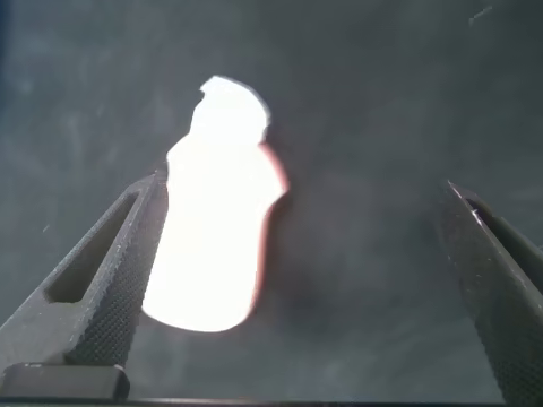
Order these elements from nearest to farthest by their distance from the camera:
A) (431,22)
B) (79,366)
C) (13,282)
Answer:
1. (79,366)
2. (431,22)
3. (13,282)

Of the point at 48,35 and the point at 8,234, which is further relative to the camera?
the point at 8,234

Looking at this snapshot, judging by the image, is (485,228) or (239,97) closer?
(485,228)

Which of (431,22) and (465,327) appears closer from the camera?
(431,22)

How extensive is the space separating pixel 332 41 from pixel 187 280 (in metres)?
0.13

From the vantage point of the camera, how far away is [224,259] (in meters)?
0.17

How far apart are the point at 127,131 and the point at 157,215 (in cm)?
7.3

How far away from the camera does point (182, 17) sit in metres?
0.16

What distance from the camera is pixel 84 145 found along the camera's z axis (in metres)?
0.18

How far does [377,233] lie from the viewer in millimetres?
191

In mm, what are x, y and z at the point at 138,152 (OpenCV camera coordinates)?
(-65, -25, 179)

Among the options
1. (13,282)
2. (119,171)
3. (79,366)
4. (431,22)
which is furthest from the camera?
(13,282)

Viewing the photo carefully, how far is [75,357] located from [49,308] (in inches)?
0.56

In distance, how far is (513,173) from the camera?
0.18 meters

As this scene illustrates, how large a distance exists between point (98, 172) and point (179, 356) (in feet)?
0.40

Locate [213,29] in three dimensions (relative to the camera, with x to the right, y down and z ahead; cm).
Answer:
(-2.5, -7.5, 15.8)

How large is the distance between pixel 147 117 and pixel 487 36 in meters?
0.15

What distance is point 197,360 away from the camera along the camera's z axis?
224 millimetres

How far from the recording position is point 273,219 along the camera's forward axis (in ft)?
0.62

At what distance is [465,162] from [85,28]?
0.603 ft

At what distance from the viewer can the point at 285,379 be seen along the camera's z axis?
22.6cm

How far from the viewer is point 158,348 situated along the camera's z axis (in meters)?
0.22

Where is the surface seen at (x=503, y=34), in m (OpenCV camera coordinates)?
(0.100, -0.072, 0.156)
